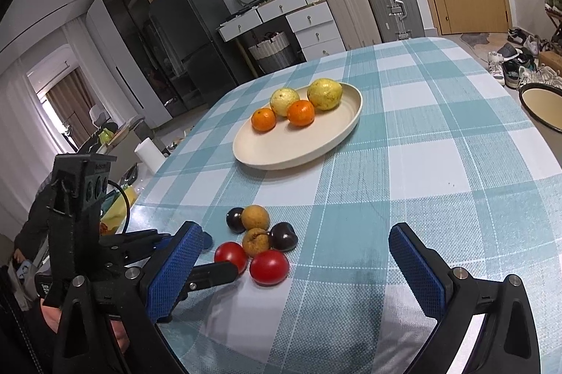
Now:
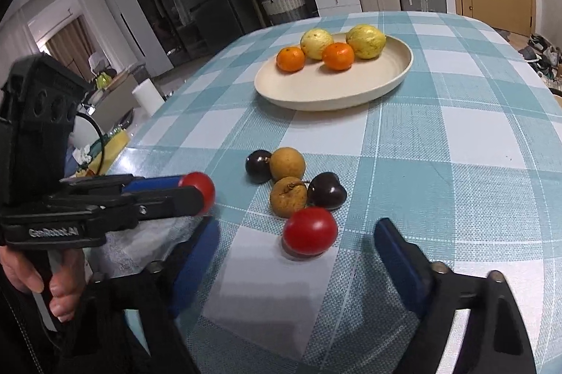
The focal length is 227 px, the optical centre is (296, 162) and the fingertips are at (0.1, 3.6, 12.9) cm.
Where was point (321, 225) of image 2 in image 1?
[274, 262]
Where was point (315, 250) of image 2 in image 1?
[271, 280]
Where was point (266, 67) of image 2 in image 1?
[243, 129]
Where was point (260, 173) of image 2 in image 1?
[237, 225]
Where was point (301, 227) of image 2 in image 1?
[260, 264]
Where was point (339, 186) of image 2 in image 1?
[290, 233]
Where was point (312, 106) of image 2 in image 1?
[278, 166]
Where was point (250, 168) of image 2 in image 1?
[229, 222]
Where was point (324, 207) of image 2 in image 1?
[280, 249]
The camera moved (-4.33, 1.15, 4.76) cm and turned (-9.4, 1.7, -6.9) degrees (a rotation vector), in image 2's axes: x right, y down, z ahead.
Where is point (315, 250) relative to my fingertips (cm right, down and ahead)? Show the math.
In image 1: (271, 280)
Lens distortion: too large to triangulate
Estimated depth ≈ 11.8 cm
Right of the camera ≈ 1.1 cm
Down from the camera ≈ 4.8 cm
From the fingertips = (right, down, depth) - fingertips = (1.1, 4.8, 11.8) - (0.1, 3.6, 12.9) = (1.0, 1.2, -1.1) cm
If I closed now, would that point be between the fingertips? yes
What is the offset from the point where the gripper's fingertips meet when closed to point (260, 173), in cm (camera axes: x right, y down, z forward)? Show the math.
In image 1: (237, 225)
Lens distortion: too large to triangulate
Estimated depth ≈ 17.4 cm
Right of the camera = (x - centre x) * depth / focal length = (260 - 296) * 17.4 / 227 = -2.8 cm
Down from the camera = (y - centre y) * depth / focal length = (173 - 162) * 17.4 / 227 = 0.8 cm
From the fingertips = (right, down, depth) - fingertips = (-2.8, 0.8, 17.4) - (0.1, 3.6, 12.9) = (-2.9, -2.8, 4.5) cm
If I closed now, would that point be between the fingertips? no
